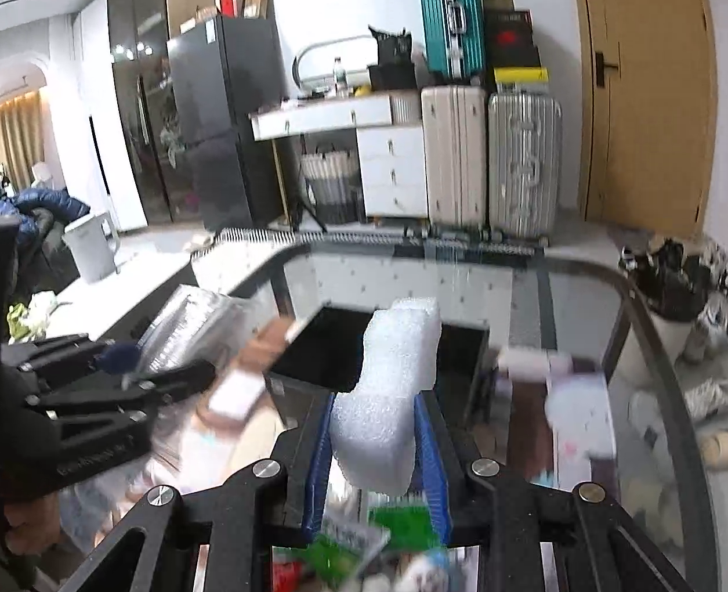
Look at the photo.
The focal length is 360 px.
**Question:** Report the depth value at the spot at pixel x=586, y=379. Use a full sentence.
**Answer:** In this image, the depth of the spot at pixel x=586, y=379 is roughly 33 centimeters.

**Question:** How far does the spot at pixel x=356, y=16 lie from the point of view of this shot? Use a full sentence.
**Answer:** The spot at pixel x=356, y=16 has a depth from the camera of 166 centimeters.

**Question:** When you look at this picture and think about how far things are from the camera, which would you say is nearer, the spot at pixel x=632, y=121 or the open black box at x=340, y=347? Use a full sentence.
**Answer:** Of the spot at pixel x=632, y=121 and the open black box at x=340, y=347, nearest the camera position is the open black box at x=340, y=347.

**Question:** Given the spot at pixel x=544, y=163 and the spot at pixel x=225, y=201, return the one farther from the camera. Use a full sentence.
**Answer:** When the spot at pixel x=544, y=163 and the spot at pixel x=225, y=201 are compared by camera distance, the farther is the spot at pixel x=225, y=201.

